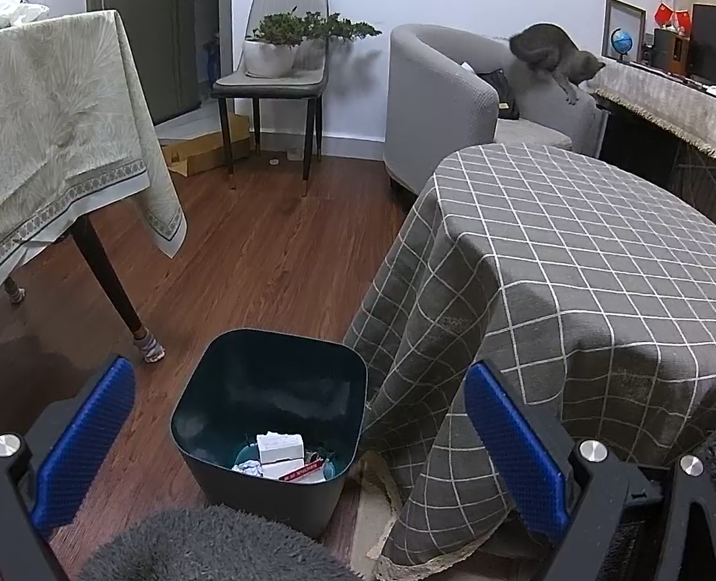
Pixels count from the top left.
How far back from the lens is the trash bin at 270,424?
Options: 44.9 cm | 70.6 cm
70.6 cm
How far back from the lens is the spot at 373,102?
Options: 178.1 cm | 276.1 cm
178.1 cm
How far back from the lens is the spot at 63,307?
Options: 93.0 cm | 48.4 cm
93.0 cm
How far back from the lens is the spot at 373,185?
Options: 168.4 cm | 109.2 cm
168.4 cm
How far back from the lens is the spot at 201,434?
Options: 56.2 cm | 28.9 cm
56.2 cm
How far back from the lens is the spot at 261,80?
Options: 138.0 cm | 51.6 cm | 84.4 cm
138.0 cm
